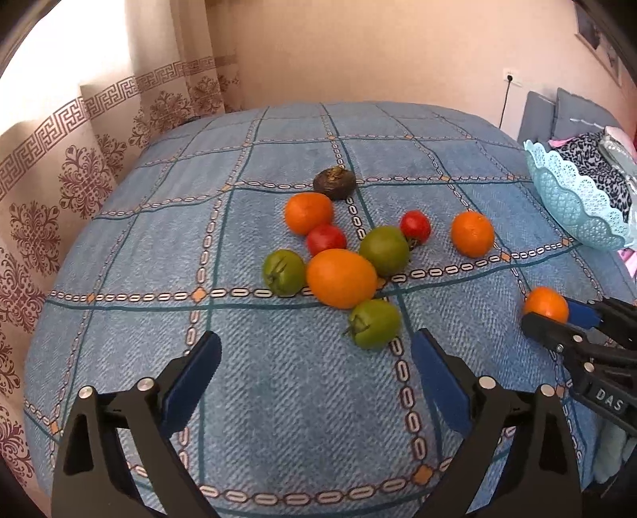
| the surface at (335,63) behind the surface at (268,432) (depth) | 76.5 centimeters |
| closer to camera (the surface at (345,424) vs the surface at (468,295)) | the surface at (345,424) |
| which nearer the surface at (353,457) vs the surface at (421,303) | the surface at (353,457) |
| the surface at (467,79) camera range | 84.9 centimeters |
